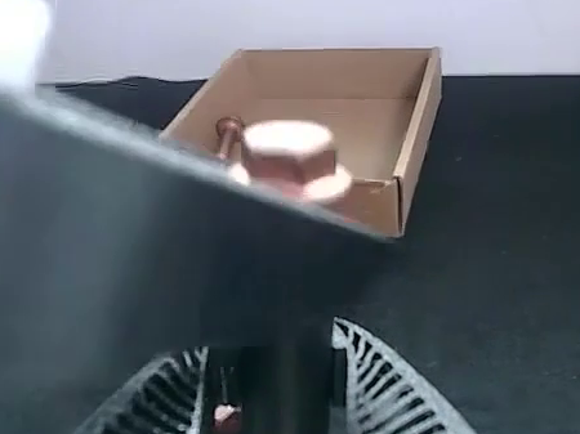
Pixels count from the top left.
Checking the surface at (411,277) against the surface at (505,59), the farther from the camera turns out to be the surface at (505,59).
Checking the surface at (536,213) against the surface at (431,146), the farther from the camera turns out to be the surface at (431,146).
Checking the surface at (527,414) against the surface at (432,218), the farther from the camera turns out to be the surface at (432,218).
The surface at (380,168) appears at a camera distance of 37.4 cm.
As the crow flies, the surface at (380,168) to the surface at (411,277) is 10.1 cm.
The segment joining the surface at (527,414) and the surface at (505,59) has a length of 29.2 cm.
